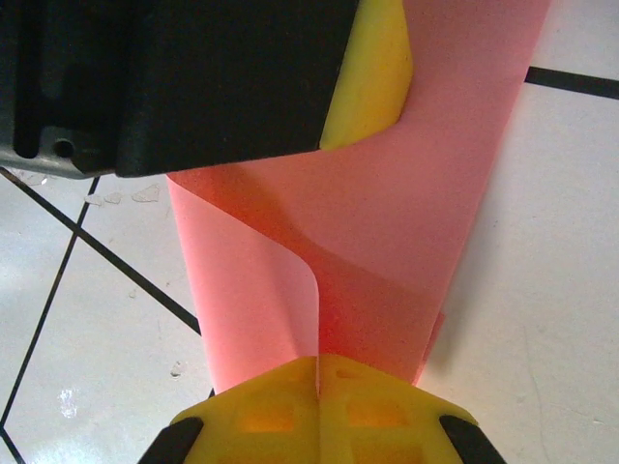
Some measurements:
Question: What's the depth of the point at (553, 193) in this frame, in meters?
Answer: The point at (553, 193) sits about 0.082 meters away.

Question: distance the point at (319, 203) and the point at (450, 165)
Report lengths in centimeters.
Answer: About 3.6 centimeters, straight-line.

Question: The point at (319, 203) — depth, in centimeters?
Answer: Its depth is about 11.0 centimeters.

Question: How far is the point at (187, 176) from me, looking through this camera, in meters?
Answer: Roughly 0.136 meters.

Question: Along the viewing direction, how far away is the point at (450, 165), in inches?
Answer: About 3.7 inches.

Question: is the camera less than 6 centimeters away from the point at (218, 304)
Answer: No.

